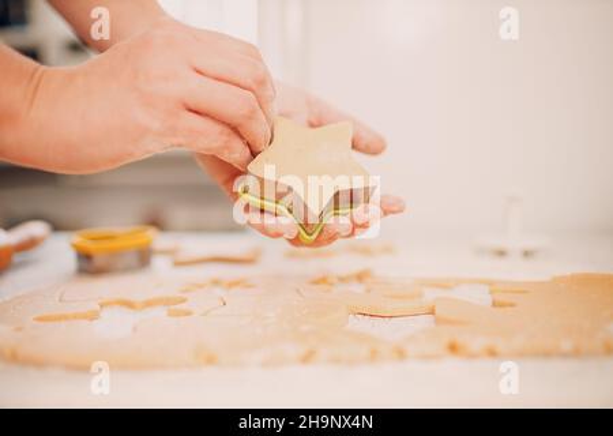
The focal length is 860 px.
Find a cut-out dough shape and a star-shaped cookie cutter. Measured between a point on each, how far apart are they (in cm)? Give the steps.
Cut-out dough shape: at (308, 176), depth ≈ 46.7 cm
Star-shaped cookie cutter: at (288, 213), depth ≈ 46.9 cm
Gap in the image plane ≈ 2.3 cm
Depth gap = 46.9 - 46.7 = 0.2 cm
Distance = √(gap in the image plane² + depth gap²) = √(2.3² + 0.2²) = 2.3 cm
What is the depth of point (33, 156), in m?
0.41
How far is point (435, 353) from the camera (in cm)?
36.8
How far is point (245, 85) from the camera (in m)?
0.42
